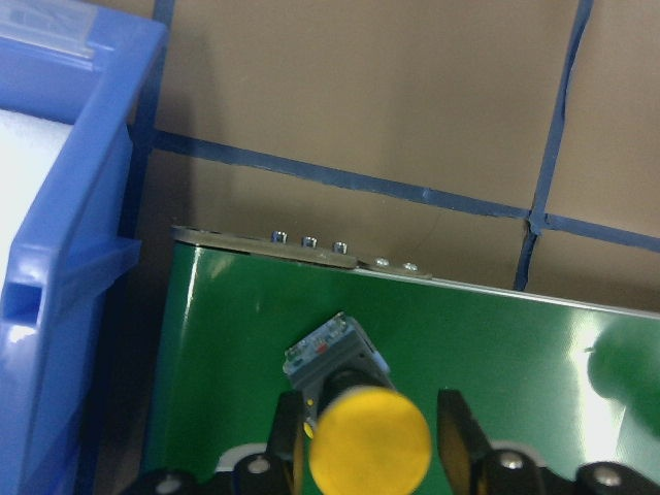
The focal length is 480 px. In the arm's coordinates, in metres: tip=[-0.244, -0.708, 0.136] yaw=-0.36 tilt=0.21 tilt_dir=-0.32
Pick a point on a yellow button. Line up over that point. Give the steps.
Yellow button: at (369, 449)
Going straight down, the gripper lands at: (369, 420)
Gap right in the image ≈ -0.003 m
Gap up in the image ≈ -0.004 m
Image right, in the arm's axes = (cos(yaw), sin(yaw)) = (cos(-0.36), sin(-0.36)) = (0.936, -0.352)
Image up, in the arm's axes = (-sin(yaw), cos(yaw)) = (0.352, 0.936)
Move = gap right × image right + gap up × image up = -0.003 × (0.936, -0.352) + (-0.004) × (0.352, 0.936) = (-0.004, -0.003) m
New position = tip + move = (-0.244, -0.708) + (-0.004, -0.003) = (-0.248, -0.711) m
Distance to move = √((-0.004)² + (-0.003)²) = 0.005 m
Already lined up (within 0.02 m)? 0.005 < 0.02, so yes
